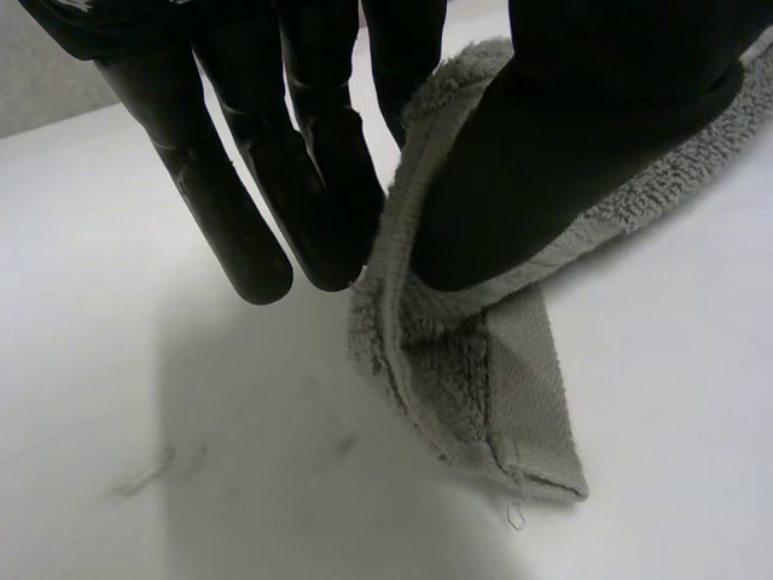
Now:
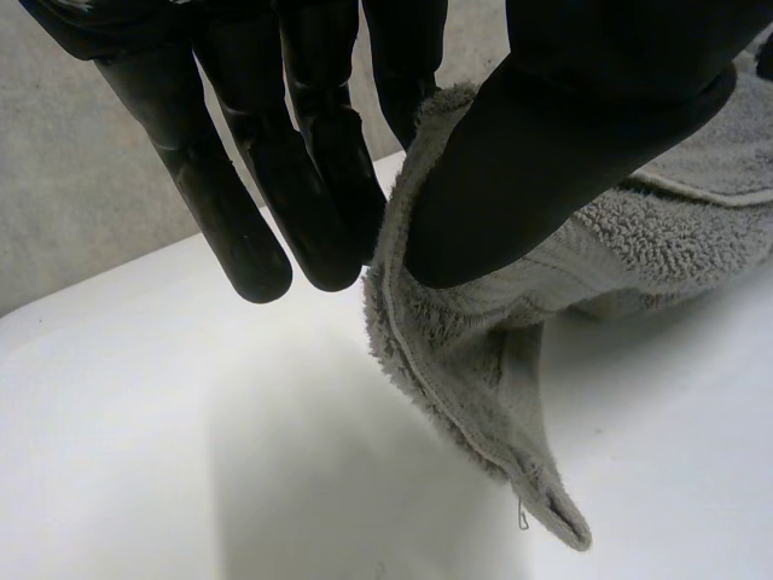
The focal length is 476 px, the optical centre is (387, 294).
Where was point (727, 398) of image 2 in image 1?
[726, 245]
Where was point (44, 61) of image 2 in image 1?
out of view
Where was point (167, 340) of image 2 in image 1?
[92, 196]
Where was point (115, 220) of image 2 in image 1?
[34, 68]
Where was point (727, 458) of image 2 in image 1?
[723, 301]
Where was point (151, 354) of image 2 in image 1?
[73, 210]
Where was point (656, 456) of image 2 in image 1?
[643, 298]
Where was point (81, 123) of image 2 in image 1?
out of view
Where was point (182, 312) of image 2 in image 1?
[113, 170]
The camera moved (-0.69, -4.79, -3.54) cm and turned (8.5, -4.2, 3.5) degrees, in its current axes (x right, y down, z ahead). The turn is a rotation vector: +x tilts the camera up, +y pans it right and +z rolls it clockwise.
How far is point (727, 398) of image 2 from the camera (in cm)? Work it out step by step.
Same point in image 1: (726, 245)
Lens distortion: small
Corrected for the turn = (726, 245) rotated by (-8.5, 4.2, -3.5) degrees = (777, 292)
Parallax in y = 292 - 398 = -106 px
Pixels from centre = 292 - 294 = -2 px
Depth = (focal length * move down - pixels from centre * move ahead) / parallax = (476 * (-4.79) - (-2) * (-3.54)) / (-106) = (-2280.04 - 7.08) / (-106) = -2287.12 / (-106) = 21.6 cm
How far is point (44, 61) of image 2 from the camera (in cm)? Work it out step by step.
Same point in image 1: out of view, so can't triangulate
Depth by eye ≈ 52.0 cm
